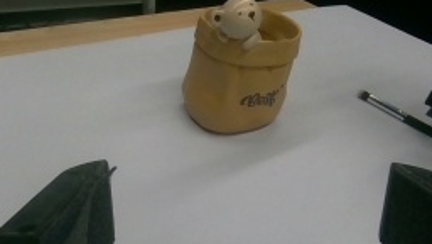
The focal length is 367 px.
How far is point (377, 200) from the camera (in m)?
0.261
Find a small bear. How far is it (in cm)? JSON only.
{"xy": [237, 16], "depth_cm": 22.7}
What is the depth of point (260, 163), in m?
0.274
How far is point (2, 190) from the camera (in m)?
0.220
